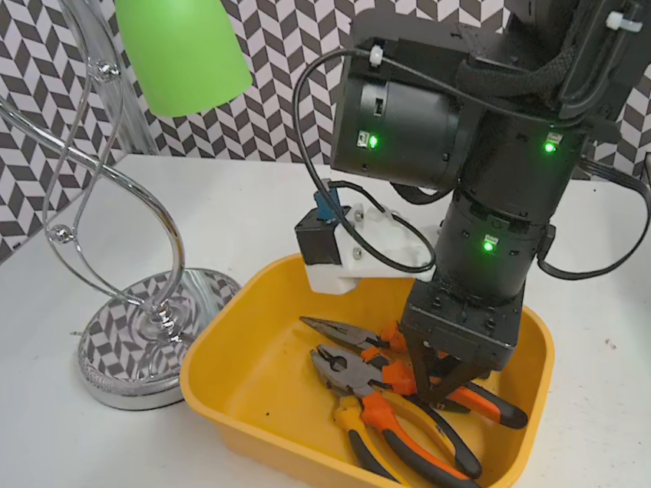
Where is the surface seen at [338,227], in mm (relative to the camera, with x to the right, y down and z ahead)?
(11, -8, 332)

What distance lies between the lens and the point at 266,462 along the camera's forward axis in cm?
36.5

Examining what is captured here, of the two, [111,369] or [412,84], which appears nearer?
[412,84]

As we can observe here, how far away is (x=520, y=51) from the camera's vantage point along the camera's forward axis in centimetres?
21.8

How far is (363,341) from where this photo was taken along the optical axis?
0.41 metres

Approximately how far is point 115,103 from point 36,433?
1.610 feet

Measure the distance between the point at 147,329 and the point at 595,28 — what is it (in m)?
0.41

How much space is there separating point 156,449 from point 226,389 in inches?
2.45

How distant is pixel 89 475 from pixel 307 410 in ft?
0.53

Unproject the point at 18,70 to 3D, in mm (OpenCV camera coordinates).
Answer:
(-354, -188, 667)

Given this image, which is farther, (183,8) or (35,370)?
(35,370)

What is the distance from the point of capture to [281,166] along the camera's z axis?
691 millimetres

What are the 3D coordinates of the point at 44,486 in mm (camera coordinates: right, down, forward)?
(-198, 164, 395)

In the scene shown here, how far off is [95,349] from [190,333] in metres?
0.08

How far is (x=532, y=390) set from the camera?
32.5 centimetres

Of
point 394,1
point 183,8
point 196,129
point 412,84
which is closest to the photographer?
point 412,84

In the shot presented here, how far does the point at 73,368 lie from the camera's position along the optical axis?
0.48 metres

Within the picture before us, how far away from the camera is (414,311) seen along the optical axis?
11.51 inches

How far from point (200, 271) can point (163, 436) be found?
0.16 metres

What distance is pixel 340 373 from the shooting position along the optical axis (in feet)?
1.29

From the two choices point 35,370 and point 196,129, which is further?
point 196,129

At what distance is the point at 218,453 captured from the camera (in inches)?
15.15

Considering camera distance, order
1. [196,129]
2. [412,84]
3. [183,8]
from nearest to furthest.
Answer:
[412,84], [183,8], [196,129]
